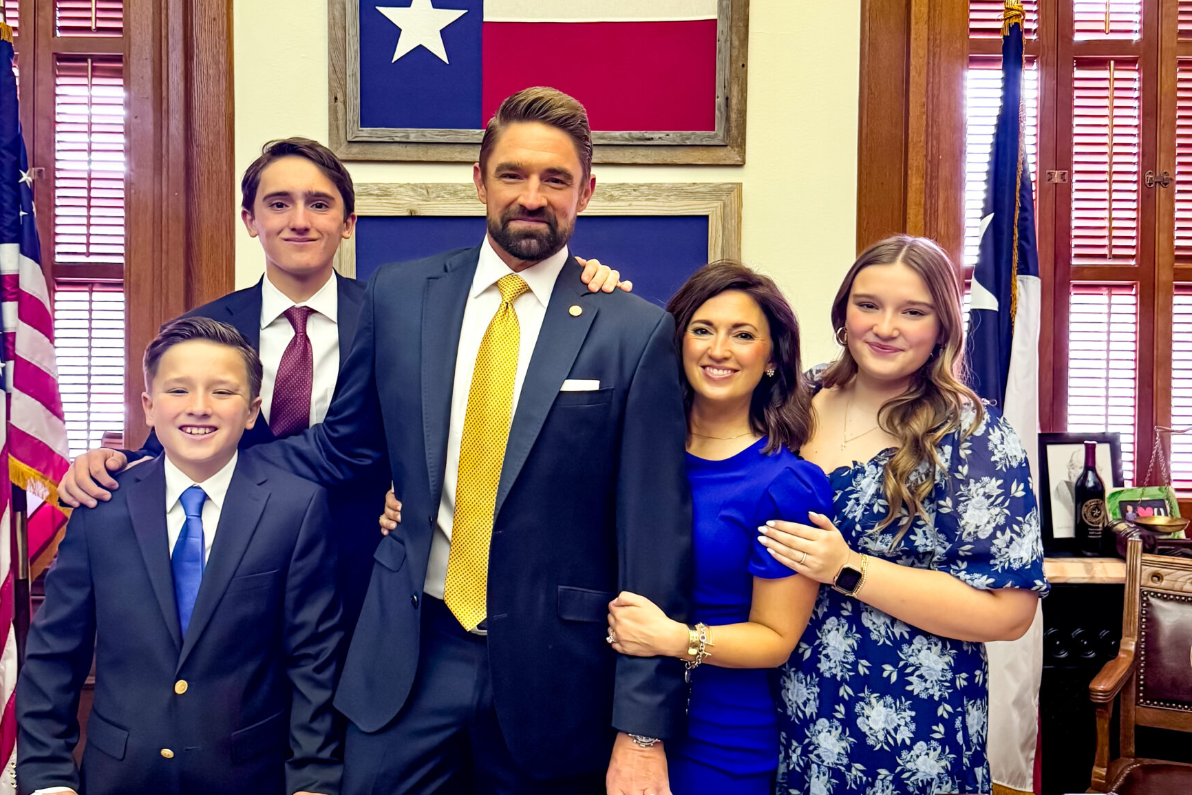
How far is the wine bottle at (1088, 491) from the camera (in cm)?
328.3
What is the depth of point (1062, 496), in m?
3.328
